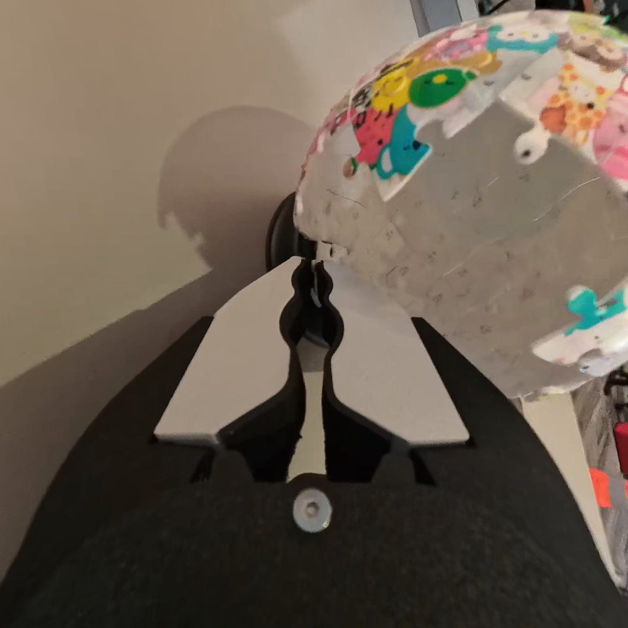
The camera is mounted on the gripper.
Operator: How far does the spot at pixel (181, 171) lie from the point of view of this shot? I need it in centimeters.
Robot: 12.6
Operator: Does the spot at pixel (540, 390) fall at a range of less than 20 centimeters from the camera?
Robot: yep
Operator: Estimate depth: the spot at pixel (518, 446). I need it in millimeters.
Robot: 64
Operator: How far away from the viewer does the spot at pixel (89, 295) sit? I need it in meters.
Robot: 0.105
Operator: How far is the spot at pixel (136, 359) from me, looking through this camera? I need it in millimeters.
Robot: 112
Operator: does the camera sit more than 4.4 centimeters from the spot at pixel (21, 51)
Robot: yep
